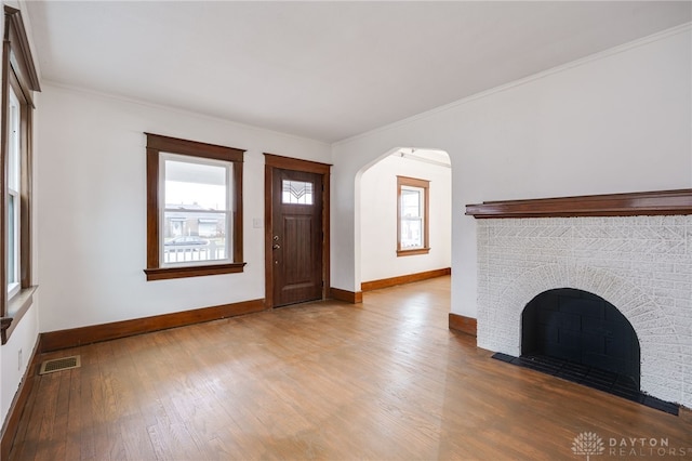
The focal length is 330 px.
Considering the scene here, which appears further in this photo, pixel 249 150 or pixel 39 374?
pixel 249 150

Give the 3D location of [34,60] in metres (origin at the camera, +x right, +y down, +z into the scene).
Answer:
(-2.53, -1.38, 2.66)

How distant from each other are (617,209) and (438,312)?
2.70 meters

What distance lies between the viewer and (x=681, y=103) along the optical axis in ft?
7.82

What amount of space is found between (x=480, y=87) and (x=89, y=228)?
4333 millimetres

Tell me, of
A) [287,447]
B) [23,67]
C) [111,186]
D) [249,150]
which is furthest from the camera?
[249,150]

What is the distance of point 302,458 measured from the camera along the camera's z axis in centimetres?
174

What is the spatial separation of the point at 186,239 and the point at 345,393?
2.84m

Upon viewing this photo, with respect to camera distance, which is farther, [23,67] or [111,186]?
[111,186]

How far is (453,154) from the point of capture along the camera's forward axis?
12.6ft

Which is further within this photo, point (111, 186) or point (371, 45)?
point (111, 186)

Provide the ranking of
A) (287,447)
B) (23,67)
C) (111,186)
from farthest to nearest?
(111,186) → (23,67) → (287,447)

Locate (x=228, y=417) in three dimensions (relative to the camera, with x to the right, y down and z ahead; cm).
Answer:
(-76, 121, 212)

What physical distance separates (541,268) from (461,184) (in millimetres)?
1273

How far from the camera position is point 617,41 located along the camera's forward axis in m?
2.56

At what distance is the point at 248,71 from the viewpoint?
3012 millimetres

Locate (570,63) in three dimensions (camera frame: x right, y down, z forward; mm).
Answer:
(1968, -1465, 2875)

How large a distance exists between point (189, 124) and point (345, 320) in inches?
125

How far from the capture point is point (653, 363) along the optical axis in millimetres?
2340

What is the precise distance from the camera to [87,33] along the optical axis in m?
2.42

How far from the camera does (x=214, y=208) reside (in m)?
4.34

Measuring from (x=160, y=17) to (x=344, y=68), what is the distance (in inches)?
56.5

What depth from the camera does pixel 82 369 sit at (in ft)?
9.25
